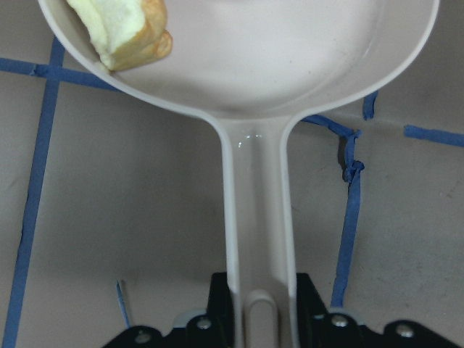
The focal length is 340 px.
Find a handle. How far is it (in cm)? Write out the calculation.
Location: (262, 272)
Edge pixels: (225, 234), (291, 231)
Size in pixels = sqrt((291 - 225)^2 + (234 - 231)^2) = 66 px
Physical size: about 3.1 cm
Depth = focal length * physical size / size in pixels = 340 * 3.1 / 66 = 16.0 cm
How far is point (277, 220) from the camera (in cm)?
15.9
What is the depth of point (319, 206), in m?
0.255
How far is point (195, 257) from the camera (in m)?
0.252
